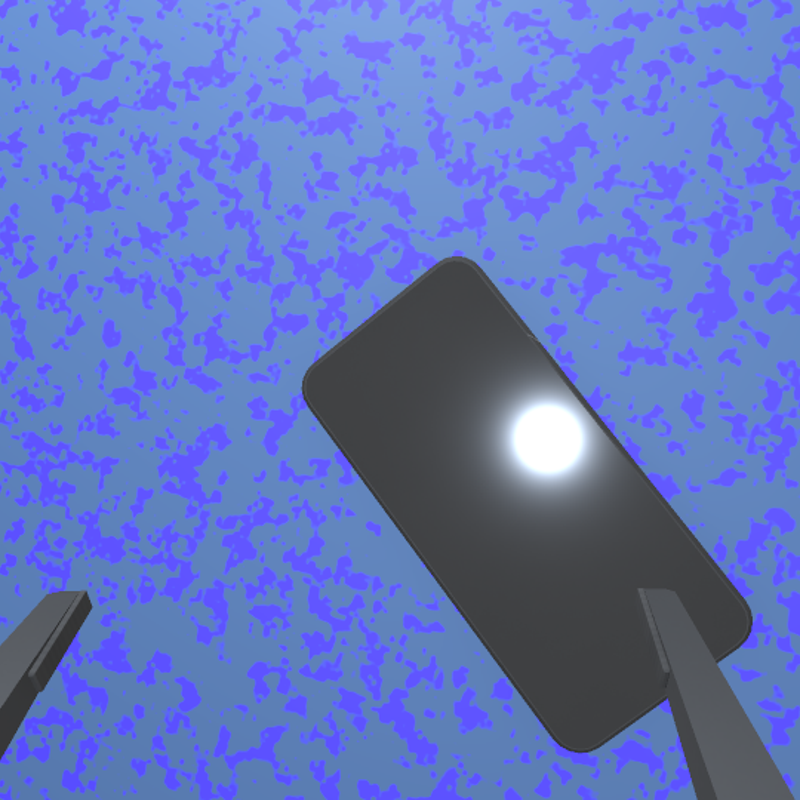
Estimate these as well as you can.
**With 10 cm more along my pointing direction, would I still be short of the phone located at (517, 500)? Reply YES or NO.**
NO

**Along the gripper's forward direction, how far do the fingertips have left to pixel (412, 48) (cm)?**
~16.3 cm

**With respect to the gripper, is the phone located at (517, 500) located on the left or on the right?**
right

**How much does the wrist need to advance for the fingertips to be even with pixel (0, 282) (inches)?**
~5.6 in

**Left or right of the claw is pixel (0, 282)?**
left

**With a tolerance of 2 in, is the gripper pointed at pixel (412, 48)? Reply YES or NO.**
NO

